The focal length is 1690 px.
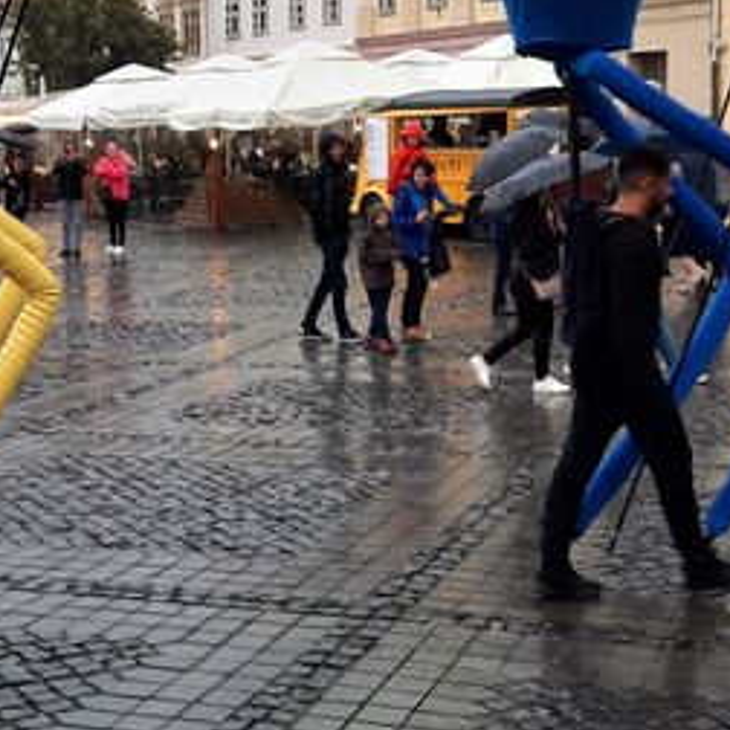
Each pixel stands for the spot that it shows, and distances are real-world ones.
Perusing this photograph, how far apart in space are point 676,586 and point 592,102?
195 centimetres

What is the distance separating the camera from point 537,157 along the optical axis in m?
11.4

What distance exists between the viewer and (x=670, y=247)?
7658 mm

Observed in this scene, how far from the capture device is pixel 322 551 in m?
7.22

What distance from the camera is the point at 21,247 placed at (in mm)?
5816

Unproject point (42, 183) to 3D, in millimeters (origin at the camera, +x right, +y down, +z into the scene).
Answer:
(-7051, -3948, 36403)

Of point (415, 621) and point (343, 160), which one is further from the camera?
point (343, 160)

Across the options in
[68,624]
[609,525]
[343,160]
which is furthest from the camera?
[343,160]

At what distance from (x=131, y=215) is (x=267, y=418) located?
81.0 feet

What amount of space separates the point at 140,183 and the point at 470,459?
26229 mm

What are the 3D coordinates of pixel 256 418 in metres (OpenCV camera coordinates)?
(-0.67, 0.33, 10.42)

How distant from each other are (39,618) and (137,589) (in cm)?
48

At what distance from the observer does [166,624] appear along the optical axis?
618 cm

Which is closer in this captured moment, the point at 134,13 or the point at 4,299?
the point at 4,299

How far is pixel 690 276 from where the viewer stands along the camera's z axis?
16.5 m

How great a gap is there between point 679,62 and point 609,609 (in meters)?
26.2

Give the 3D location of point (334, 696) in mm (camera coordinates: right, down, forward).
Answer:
(-101, 1047, 5444)

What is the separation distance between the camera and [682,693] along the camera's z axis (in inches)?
216

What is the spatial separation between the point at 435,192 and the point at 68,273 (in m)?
6.76

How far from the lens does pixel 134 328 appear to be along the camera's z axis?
589 inches

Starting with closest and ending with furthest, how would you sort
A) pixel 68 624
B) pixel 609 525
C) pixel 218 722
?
pixel 218 722 < pixel 68 624 < pixel 609 525

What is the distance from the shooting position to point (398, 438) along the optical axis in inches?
383

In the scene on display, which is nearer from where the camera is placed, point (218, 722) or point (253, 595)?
point (218, 722)
